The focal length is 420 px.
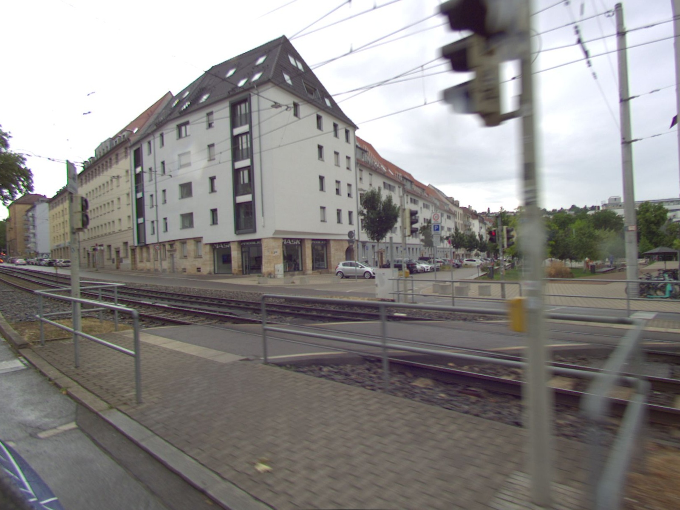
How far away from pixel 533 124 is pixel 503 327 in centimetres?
806

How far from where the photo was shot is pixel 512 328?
9509 millimetres

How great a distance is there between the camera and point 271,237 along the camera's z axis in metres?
36.5

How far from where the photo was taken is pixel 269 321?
11.7 metres

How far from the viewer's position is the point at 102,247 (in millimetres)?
66576

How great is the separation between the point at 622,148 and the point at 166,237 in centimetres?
4299

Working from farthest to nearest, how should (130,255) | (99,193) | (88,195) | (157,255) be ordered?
(88,195) > (99,193) > (130,255) > (157,255)

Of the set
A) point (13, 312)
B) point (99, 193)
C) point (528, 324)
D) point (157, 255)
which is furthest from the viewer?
point (99, 193)

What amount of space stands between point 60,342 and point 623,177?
64.1 ft

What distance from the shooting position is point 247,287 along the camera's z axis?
3023 centimetres

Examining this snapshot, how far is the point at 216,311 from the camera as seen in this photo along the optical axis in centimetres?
1443

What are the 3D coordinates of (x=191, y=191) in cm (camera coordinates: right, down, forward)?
(-1500, -622, 4328)

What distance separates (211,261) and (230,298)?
24108mm

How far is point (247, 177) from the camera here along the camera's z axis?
38488 mm

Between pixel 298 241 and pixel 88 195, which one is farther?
pixel 88 195

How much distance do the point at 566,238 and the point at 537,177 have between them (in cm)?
7807

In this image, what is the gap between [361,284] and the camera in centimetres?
3237

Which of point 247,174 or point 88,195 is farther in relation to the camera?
point 88,195

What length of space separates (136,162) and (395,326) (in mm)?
52686

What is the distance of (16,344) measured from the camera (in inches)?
300

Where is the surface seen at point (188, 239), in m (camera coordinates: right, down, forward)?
(-15.48, -1.50, 43.88)

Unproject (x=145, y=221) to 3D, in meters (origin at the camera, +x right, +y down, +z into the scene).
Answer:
(-23.52, -3.97, 51.83)

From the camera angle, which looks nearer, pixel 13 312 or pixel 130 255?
pixel 13 312
